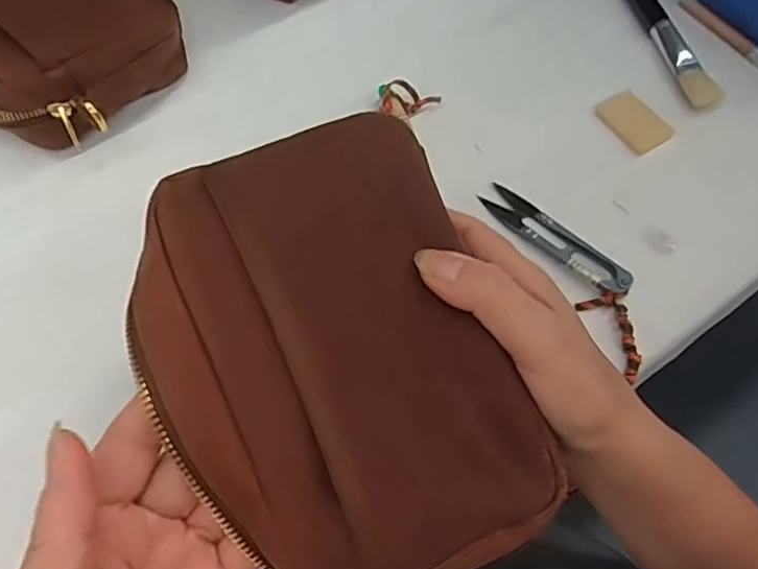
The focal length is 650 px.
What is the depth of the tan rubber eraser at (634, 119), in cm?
41.8
